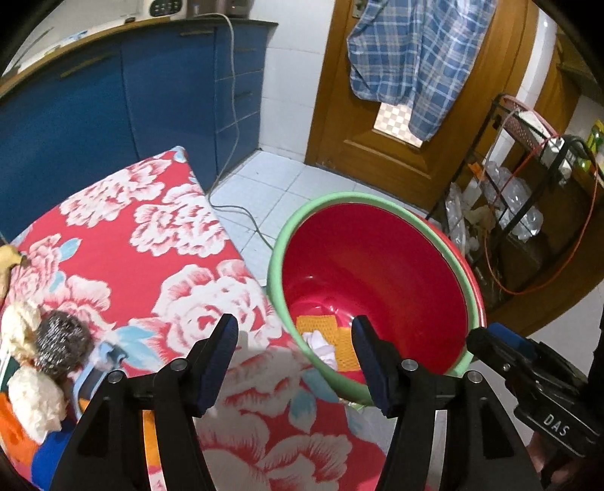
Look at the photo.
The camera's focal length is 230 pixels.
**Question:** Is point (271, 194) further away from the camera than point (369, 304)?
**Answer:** yep

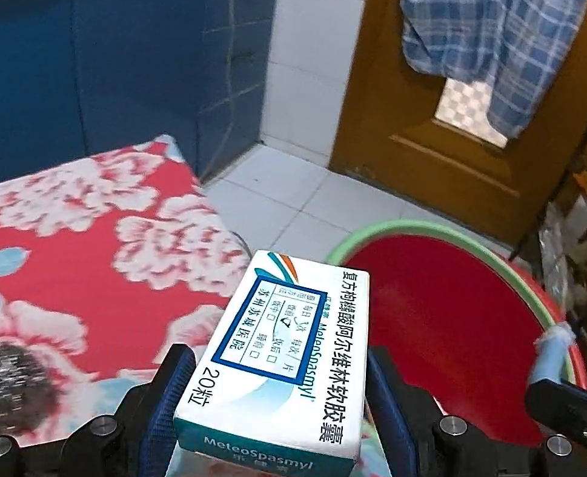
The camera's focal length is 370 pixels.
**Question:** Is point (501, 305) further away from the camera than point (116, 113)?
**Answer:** nope

